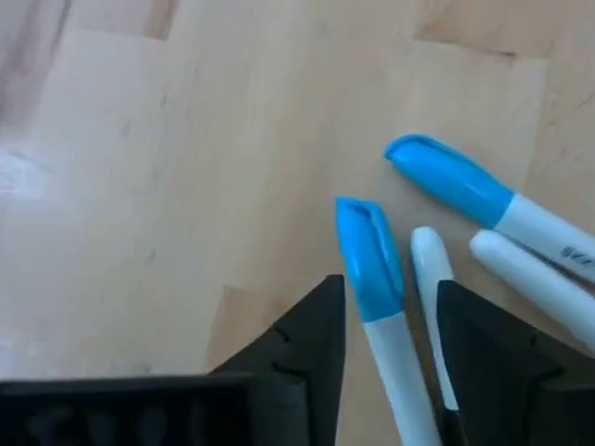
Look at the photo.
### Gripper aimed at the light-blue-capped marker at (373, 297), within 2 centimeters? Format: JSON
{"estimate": true}

